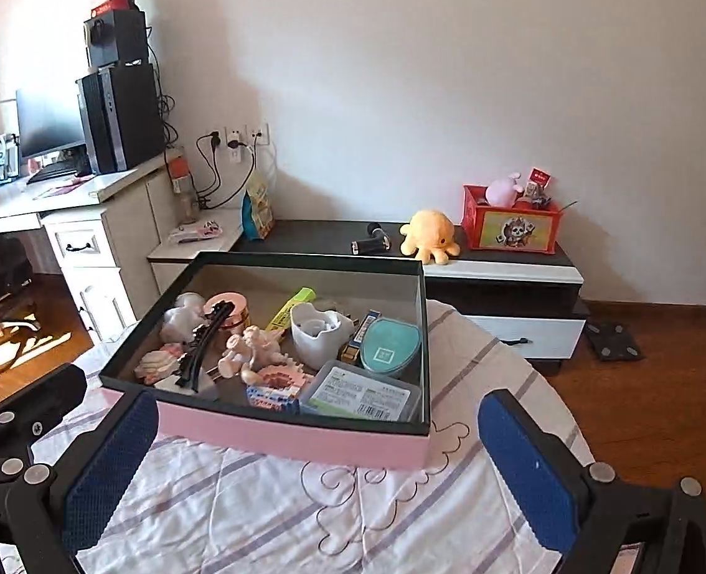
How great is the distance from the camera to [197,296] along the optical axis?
1.317 ft

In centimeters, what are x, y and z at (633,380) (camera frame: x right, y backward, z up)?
(115.9, -122.8, -37.8)

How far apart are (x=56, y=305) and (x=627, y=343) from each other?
113.63 inches

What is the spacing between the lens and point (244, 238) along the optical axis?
1.35 m

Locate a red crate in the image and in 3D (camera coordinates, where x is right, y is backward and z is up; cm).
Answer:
[509,222], at (53.5, -121.7, 21.5)

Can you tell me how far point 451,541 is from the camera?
221mm

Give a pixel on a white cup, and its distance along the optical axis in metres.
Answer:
[319,334], 0.340 metres

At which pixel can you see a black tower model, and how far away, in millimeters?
(204, 348), 331 millimeters

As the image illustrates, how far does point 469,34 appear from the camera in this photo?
1.09 meters

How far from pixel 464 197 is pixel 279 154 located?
72.0 cm

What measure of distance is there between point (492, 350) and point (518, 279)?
2.726ft

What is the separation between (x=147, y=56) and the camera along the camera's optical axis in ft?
3.57

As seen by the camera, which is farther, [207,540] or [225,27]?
[225,27]

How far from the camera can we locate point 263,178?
4.674 feet

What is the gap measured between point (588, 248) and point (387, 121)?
1011mm

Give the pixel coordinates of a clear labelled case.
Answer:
(362, 392)

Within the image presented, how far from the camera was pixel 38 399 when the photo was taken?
97 millimetres

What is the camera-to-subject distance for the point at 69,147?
3.993 ft

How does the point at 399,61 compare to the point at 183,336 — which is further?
the point at 399,61

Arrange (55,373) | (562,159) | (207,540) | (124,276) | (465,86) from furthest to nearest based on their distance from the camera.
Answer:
(562,159)
(465,86)
(124,276)
(207,540)
(55,373)

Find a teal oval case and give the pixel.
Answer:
(388, 348)

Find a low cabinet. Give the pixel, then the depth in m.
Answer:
[502, 274], 1.148 m

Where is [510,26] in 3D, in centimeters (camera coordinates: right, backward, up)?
(58.4, -104.9, 91.2)
